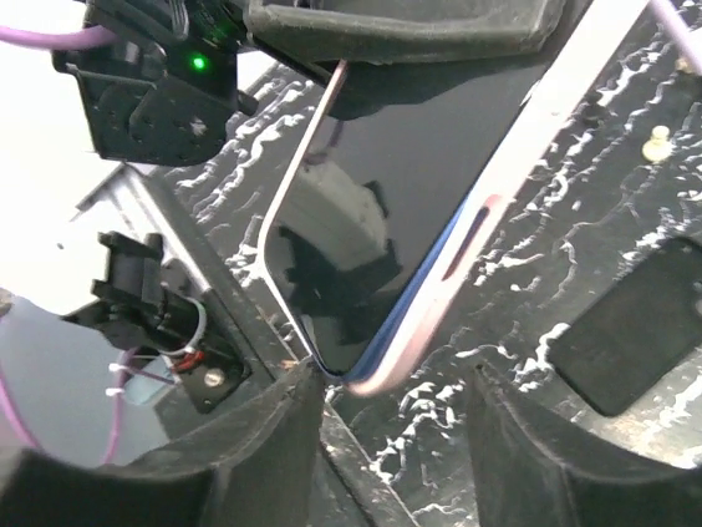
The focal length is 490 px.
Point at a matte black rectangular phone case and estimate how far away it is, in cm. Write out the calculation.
Location: (685, 292)
Opposite edges: (615, 284), (683, 359)
Span in the image = √((683 − 615)² + (359 − 284)²) = 101 px
Physical span ≈ 7.7 cm
Distance = focal length × physical span / span in the image = 490 × 7.7 / 101 = 37.4 cm
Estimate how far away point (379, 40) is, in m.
0.117
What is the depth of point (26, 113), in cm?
57.6
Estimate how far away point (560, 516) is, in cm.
6.3
